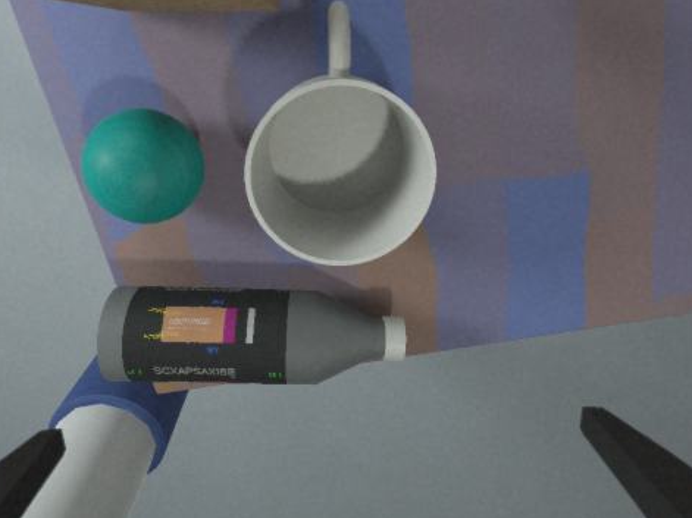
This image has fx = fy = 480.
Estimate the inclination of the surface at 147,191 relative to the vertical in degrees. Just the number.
68
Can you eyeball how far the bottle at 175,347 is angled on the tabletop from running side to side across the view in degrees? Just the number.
3
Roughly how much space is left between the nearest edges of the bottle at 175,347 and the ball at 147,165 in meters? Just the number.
0.051
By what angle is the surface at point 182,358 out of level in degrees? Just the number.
5
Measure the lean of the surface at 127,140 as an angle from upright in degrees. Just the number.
51
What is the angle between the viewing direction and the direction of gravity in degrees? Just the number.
25
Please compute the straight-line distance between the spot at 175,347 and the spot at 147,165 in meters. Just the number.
0.114
